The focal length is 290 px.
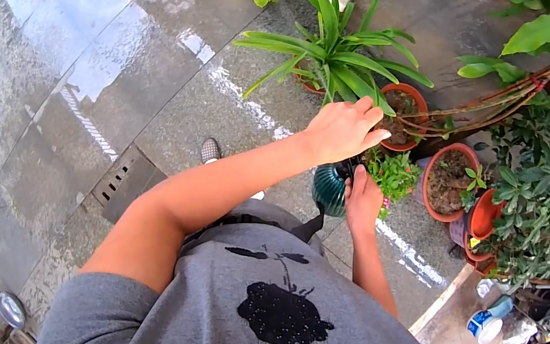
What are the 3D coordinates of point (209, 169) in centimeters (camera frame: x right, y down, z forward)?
(-8.0, -0.2, 35.0)

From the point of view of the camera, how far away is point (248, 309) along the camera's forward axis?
243mm

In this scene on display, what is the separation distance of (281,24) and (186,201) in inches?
50.92

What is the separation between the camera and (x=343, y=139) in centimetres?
39.9

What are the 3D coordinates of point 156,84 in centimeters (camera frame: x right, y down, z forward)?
(-60.7, -42.6, 134.3)

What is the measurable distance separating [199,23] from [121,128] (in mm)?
678

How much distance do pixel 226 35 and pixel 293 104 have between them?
1.625 feet

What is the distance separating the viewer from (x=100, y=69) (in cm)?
131.6

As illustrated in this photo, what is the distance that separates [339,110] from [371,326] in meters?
0.290

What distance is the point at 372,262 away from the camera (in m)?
0.460

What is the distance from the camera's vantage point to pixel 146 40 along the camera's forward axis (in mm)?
1314

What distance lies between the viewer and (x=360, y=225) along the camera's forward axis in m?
0.475

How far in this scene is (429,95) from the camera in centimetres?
126.4

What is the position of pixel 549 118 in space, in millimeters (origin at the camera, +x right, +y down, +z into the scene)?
(953, -124, 658)

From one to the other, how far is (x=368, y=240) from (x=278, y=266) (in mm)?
220

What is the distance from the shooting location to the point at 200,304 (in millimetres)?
234

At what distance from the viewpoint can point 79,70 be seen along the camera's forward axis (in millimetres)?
1318

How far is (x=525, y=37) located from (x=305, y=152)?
529 mm
